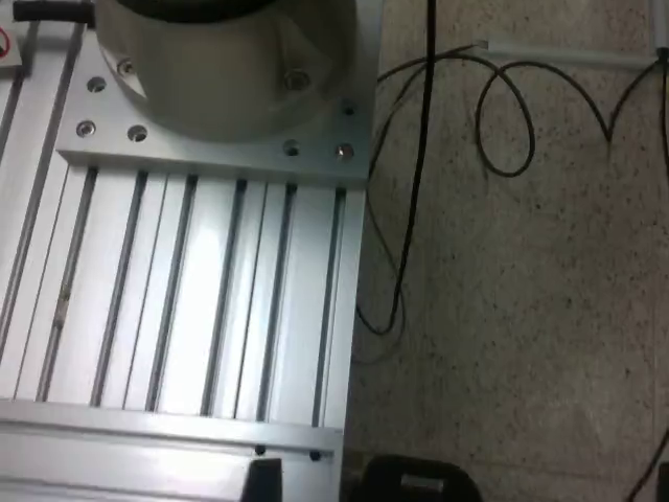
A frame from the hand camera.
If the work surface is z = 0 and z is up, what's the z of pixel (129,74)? 0.049 m.
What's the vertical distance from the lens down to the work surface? 0.355 m.
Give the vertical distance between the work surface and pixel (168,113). 0.037 m.
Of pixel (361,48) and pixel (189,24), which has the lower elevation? Pixel (361,48).
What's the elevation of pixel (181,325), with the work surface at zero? 0.000 m.
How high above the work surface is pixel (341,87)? 0.026 m.
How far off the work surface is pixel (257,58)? 0.081 m.
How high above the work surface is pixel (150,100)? 0.042 m.
